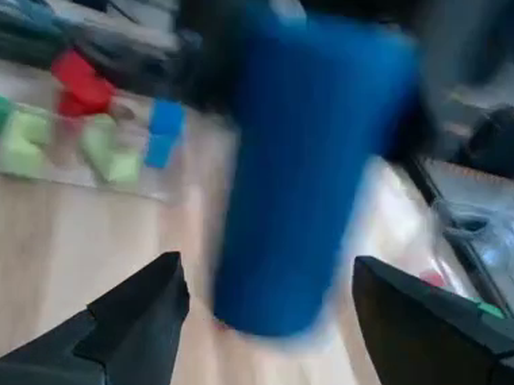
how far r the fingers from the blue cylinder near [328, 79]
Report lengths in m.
0.054
